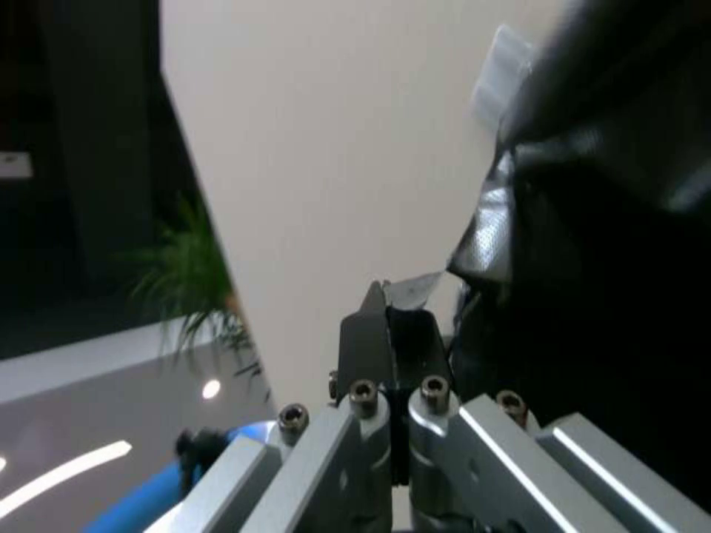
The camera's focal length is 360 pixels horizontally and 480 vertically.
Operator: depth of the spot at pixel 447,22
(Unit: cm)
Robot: 26.8 centimeters
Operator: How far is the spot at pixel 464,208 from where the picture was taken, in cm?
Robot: 27.7 centimeters
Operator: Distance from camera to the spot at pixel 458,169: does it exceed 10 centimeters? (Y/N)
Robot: Y
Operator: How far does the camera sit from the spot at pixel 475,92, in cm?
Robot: 25.5 centimeters
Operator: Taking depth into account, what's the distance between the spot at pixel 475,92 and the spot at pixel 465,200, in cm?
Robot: 5.9 centimeters
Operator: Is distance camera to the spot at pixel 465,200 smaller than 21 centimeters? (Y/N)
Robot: N
